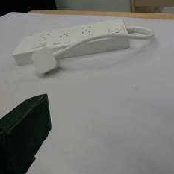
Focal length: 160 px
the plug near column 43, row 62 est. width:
36 mm
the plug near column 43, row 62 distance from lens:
254 mm
